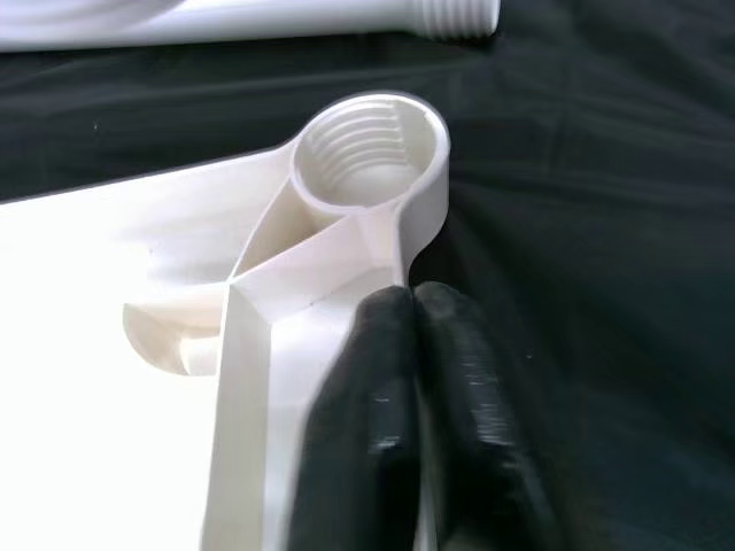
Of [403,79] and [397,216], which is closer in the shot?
[397,216]

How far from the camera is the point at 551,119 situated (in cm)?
21.2

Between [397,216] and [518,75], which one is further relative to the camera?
[518,75]

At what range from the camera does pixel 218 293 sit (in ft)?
0.521

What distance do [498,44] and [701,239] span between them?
145 millimetres

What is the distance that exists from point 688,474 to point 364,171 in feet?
0.468

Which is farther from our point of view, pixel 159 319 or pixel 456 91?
pixel 456 91

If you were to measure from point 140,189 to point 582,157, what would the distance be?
0.616 ft

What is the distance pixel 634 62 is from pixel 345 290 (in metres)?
0.190

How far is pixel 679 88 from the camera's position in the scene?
21.2 cm

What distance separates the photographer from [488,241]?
0.181m

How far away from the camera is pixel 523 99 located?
0.221 metres

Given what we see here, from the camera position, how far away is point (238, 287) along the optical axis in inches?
6.05

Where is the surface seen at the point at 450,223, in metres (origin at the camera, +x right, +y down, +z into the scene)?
(0.034, -0.019, 0.188)

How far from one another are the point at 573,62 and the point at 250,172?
17.2 cm

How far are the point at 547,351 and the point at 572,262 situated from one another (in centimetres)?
3.9

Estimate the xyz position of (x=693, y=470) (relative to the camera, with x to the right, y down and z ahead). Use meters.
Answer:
(0.091, 0.056, 0.125)

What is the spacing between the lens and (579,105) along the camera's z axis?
0.706 ft

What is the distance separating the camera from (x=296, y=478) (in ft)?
0.212

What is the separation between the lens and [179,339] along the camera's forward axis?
6.82 inches

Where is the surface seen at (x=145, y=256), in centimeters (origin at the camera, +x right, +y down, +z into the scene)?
(-9.4, -0.5, 19.5)
